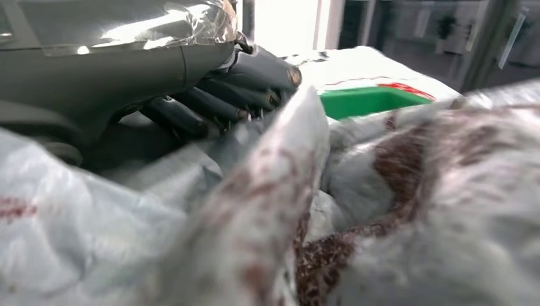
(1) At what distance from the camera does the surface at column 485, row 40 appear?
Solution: 220cm
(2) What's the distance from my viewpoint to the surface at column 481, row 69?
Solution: 225cm
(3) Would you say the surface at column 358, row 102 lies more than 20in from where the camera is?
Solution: no
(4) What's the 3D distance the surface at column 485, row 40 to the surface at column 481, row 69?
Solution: 23cm
